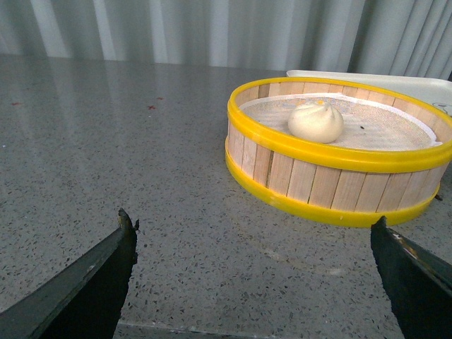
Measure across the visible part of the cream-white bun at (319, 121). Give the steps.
Real span ≈ 5.6 cm
Edge pixels: (290, 114), (343, 127)
Span in the image = √((343 - 290)² + (127 - 114)²) = 55 px
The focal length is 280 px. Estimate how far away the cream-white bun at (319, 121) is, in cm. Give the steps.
Depth = focal length · real span / span in the image = 280 · 5.6 / 55 = 28.5 cm
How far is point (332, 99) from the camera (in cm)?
38.1
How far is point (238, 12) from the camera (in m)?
0.670
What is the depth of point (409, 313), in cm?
8.2
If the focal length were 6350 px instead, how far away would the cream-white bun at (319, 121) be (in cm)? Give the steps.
Depth = focal length · real span / span in the image = 6350 · 5.6 / 55 = 646.5 cm
